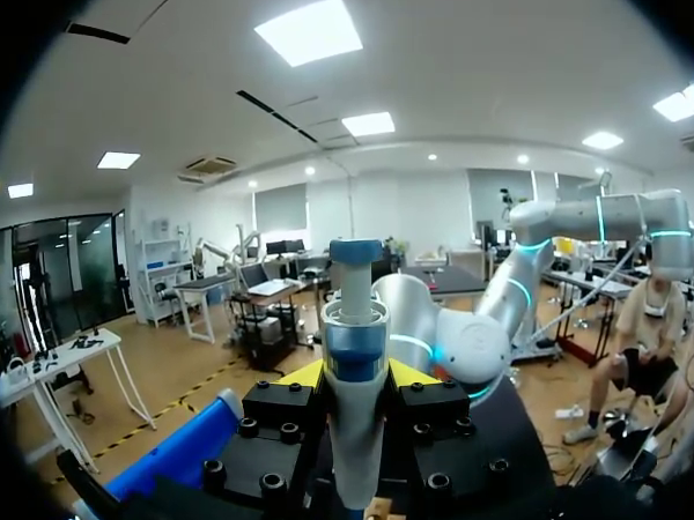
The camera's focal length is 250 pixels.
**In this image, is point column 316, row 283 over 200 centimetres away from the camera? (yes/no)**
Yes

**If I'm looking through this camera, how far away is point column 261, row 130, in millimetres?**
2677 millimetres

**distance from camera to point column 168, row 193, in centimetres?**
387.8 centimetres

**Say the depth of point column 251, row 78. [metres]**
1.552 metres

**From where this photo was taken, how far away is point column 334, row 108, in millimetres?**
2361 millimetres

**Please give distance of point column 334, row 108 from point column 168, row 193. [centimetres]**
380.0 centimetres

